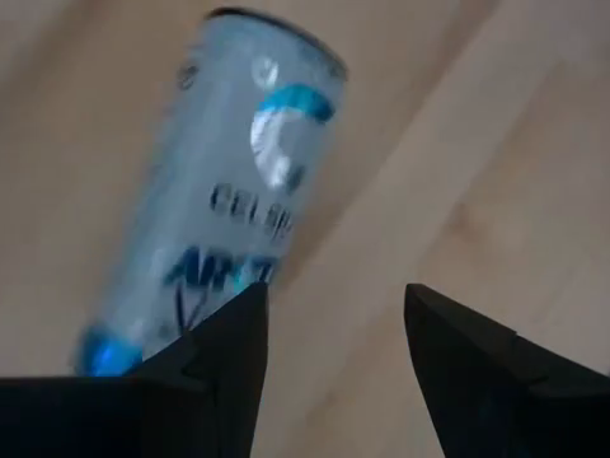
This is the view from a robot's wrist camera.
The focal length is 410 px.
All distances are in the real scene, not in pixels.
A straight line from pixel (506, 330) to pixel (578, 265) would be 20.1 centimeters long.
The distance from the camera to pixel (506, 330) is 7.7 centimeters.
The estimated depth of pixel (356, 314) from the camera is 20.4 centimeters.
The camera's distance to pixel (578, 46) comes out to 22.3 centimeters.
